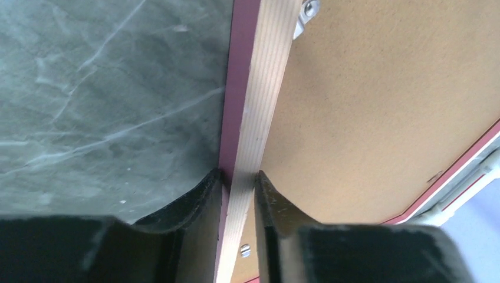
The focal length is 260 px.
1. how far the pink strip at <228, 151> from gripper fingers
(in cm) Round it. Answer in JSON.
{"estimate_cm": 2}
